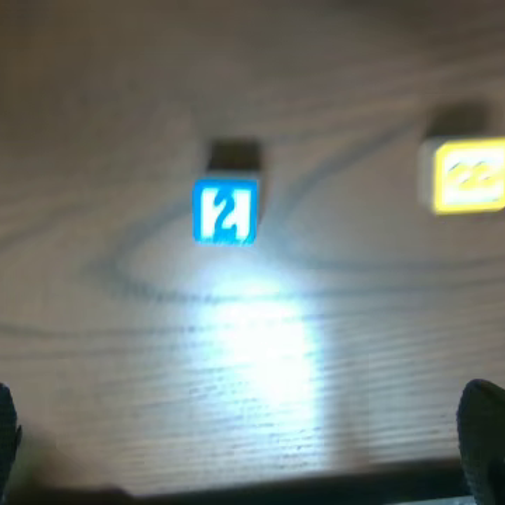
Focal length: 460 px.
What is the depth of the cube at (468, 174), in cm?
19.3
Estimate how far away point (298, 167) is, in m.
0.233
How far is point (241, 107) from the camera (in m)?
0.228
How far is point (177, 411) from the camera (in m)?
0.287
